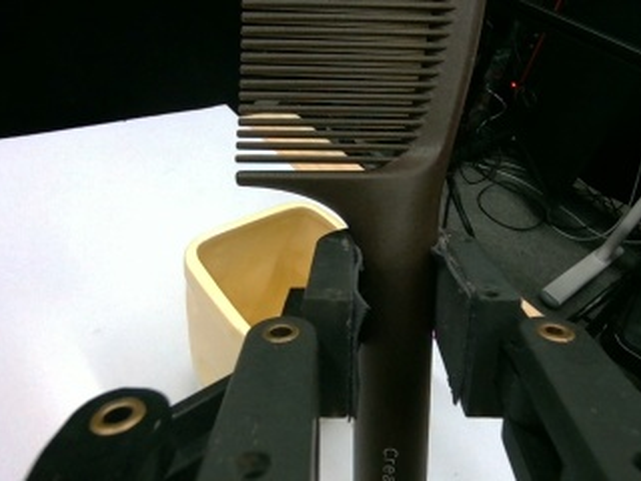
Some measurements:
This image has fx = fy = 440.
farther from lens, the spot at pixel (x=449, y=205) or the spot at pixel (x=89, y=215):
the spot at pixel (x=449, y=205)
depth at the spot at pixel (x=23, y=315):
299 millimeters
the spot at pixel (x=447, y=327) depth from viewpoint:
83 millimeters
point-to-point distance the spot at pixel (x=89, y=215)–the spot at pixel (x=23, y=315):
103 millimeters
